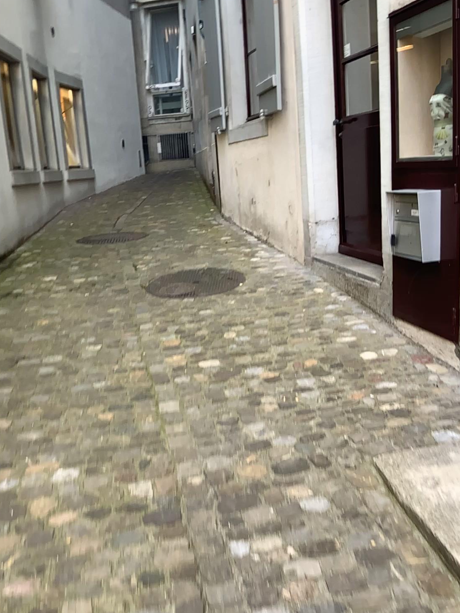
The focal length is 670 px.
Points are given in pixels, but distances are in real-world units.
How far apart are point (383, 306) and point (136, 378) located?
140 cm

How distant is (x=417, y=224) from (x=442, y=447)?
1.17 meters

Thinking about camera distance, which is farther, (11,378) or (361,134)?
(361,134)

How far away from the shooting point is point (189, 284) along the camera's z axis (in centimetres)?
470

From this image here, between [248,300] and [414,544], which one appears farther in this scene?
[248,300]

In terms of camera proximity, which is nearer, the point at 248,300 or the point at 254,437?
the point at 254,437

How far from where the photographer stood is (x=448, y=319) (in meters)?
3.07

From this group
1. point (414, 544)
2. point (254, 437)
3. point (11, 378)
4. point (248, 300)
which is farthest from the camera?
point (248, 300)

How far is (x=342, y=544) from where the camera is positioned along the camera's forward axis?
1.98 m

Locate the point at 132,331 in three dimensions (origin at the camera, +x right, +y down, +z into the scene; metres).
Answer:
(-0.57, 0.15, 3.87)

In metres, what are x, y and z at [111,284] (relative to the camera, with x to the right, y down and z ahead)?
(-0.87, -0.16, 4.88)

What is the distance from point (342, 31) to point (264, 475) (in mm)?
3415

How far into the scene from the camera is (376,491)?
2194 mm

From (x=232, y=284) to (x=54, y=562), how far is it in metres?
2.85

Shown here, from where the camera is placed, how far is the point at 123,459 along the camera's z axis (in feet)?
8.26

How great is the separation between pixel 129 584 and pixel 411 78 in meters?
2.65

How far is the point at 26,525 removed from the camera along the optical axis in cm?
216

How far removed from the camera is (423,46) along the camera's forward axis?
10.7 ft

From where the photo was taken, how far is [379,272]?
381 cm

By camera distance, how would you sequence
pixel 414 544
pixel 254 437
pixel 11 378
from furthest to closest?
pixel 11 378 → pixel 254 437 → pixel 414 544

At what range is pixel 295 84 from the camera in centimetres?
479

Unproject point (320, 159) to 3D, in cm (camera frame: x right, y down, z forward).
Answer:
(62, -101, 465)

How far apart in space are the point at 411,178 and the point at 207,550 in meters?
2.05
